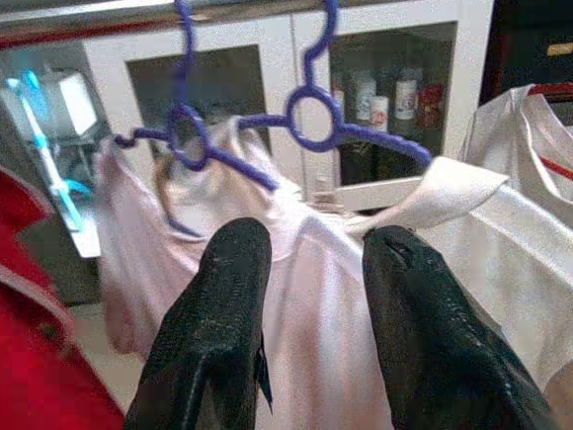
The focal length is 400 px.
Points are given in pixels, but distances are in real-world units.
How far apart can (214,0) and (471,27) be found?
73.2cm

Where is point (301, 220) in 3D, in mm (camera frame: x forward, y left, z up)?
(225, -9, -3)

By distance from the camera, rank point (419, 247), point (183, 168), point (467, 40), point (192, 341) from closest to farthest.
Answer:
point (192, 341), point (419, 247), point (183, 168), point (467, 40)

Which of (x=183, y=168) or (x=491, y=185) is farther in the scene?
(x=183, y=168)

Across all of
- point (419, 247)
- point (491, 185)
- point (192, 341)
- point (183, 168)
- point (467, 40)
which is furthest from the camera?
point (467, 40)

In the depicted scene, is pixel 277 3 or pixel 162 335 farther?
pixel 277 3

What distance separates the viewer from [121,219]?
1.086 ft

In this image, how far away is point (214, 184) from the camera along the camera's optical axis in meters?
0.310

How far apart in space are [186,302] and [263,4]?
7.66 inches

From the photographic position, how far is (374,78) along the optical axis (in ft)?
2.881

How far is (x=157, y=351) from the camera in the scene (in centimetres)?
6.5

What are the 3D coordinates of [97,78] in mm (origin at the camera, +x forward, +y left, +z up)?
(734, 351, 253)

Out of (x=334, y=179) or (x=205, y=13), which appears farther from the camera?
(x=334, y=179)

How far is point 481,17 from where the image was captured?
2.512 feet

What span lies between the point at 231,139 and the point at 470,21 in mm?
700

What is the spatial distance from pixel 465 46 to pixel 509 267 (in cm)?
71.8

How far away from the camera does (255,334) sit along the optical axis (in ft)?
0.225

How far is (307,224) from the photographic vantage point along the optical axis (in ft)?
0.730

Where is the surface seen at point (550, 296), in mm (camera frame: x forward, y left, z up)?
(196, -129, -40)

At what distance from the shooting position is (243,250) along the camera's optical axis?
83 mm

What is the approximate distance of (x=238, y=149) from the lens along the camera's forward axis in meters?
0.286

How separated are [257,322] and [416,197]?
0.130m

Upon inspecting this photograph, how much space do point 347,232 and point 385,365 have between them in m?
0.146
